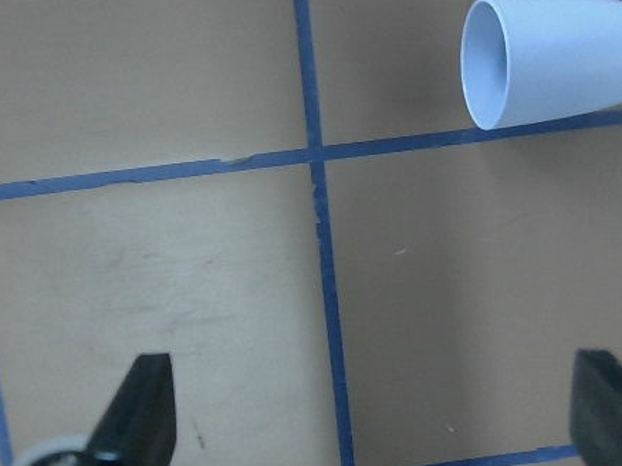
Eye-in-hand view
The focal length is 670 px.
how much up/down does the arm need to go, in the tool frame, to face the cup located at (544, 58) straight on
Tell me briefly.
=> Target offset 3.0 in up.
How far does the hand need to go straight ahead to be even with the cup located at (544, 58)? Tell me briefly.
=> 9.2 in or so.
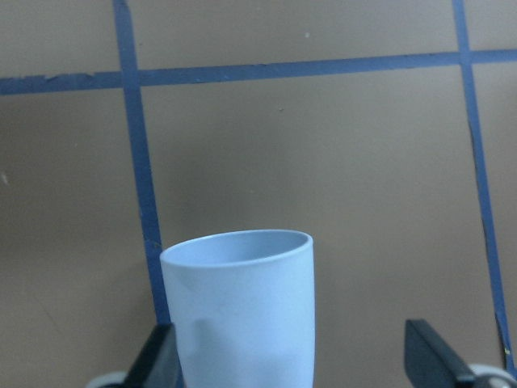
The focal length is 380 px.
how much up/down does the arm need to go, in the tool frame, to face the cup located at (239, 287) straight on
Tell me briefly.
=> Target offset 0.6 in up.
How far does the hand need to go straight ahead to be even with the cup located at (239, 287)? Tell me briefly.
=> 0.3 in or so.
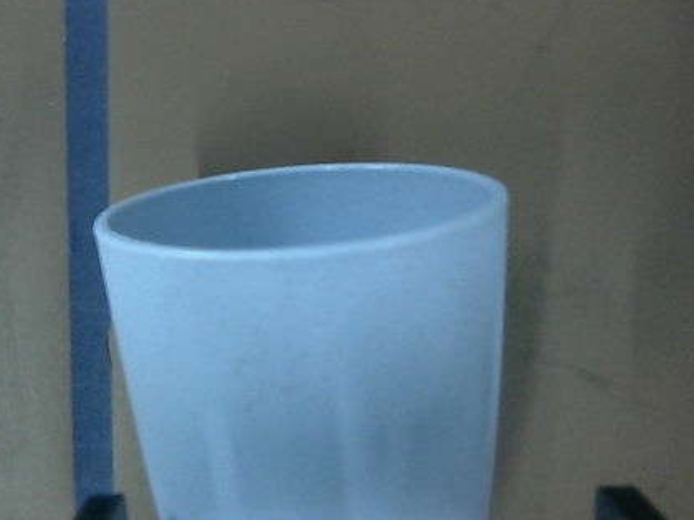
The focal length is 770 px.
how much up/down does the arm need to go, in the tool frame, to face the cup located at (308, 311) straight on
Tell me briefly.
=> Target offset 1.9 in up.
